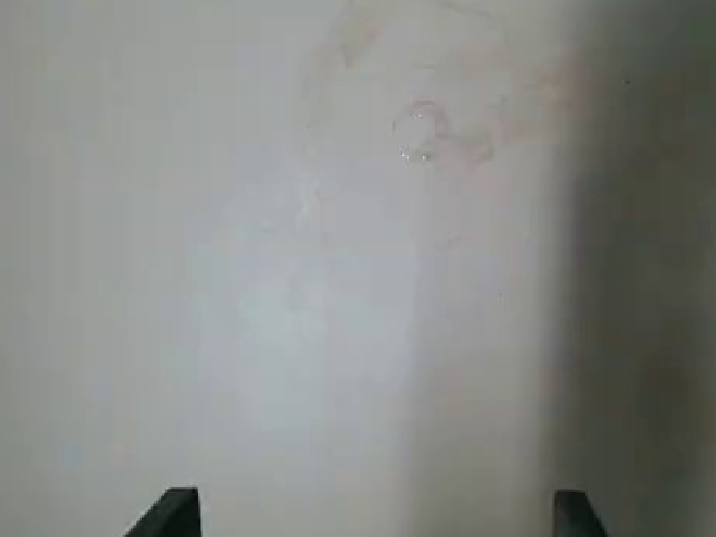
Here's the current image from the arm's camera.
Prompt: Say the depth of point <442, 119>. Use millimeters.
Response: 574 mm

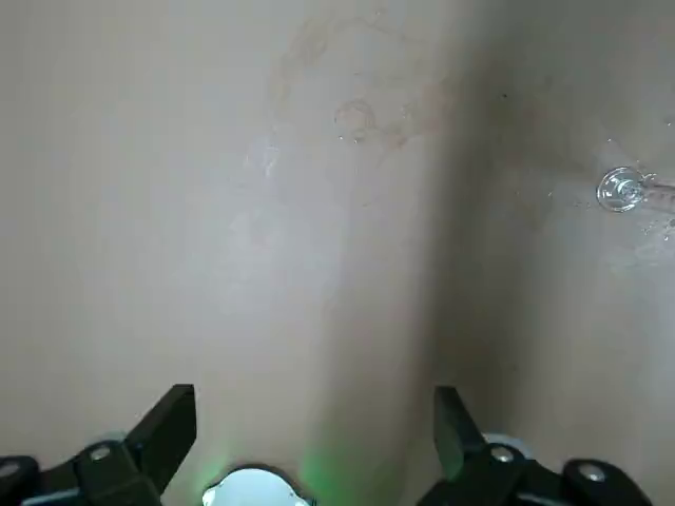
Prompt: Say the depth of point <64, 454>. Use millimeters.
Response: 731 mm

